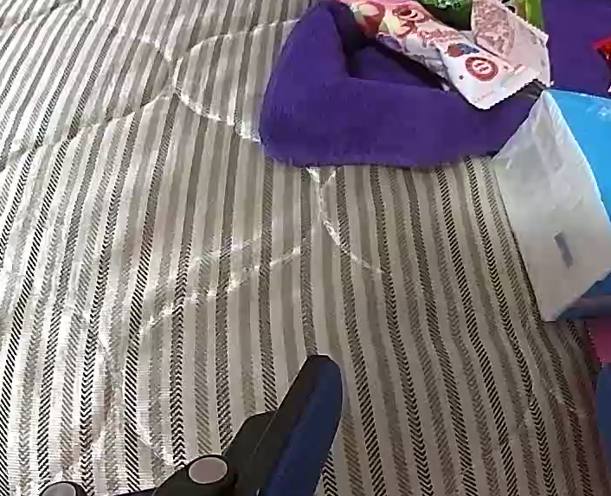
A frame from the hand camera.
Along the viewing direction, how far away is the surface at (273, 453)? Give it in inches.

3.4 inches.

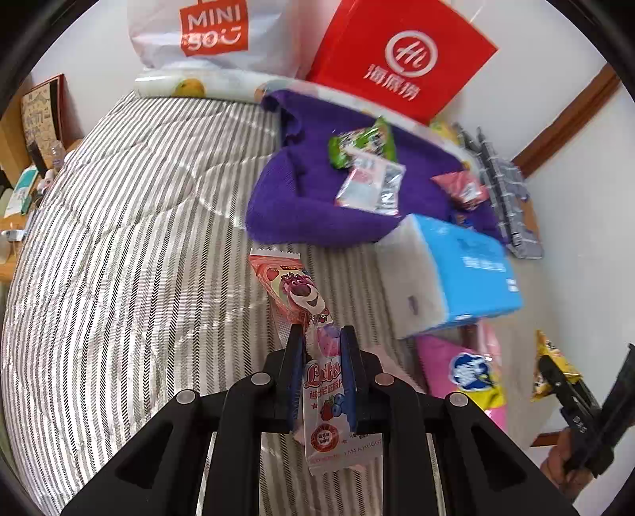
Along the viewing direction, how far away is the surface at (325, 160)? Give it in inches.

9.8 inches.

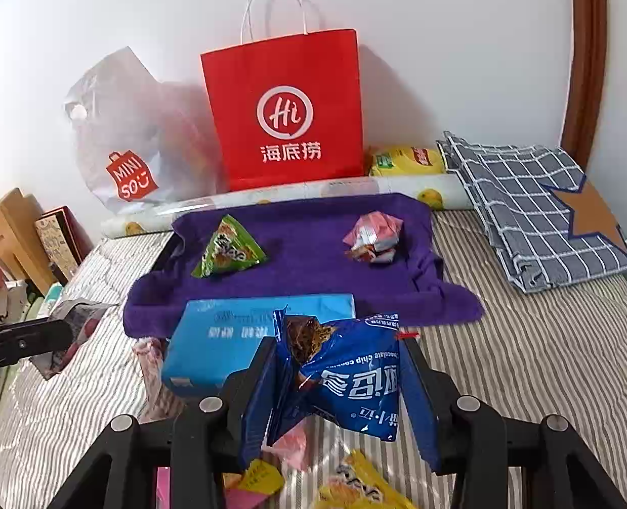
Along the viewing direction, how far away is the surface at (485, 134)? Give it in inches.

20.4 inches.

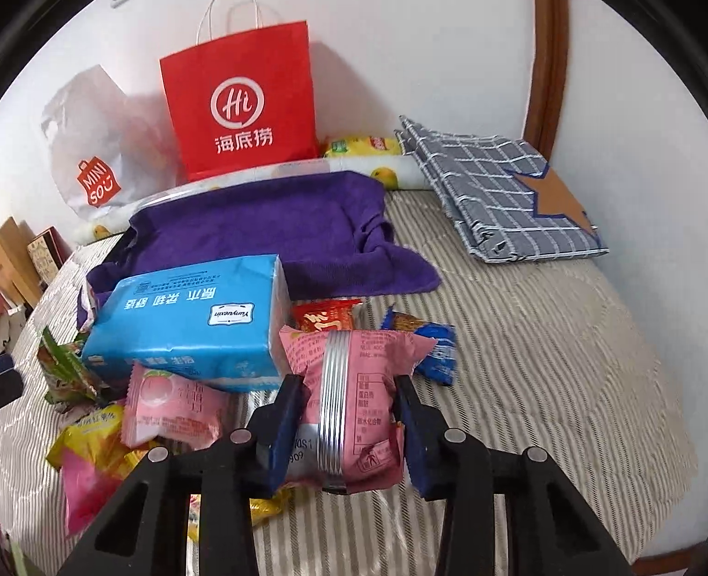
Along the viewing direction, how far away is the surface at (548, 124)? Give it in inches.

16.7 inches.

